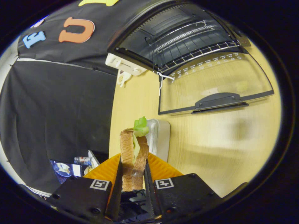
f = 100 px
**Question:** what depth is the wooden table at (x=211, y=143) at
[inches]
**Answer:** 6.3 in.

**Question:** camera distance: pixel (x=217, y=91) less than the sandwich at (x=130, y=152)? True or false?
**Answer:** False.

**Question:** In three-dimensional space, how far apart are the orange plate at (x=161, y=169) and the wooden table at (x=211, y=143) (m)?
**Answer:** 0.128 m.

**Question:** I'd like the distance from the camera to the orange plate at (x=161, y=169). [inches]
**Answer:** 3.5 in.

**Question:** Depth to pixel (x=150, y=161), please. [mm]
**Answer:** 106 mm.

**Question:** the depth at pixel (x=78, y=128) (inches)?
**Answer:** 28.5 in.

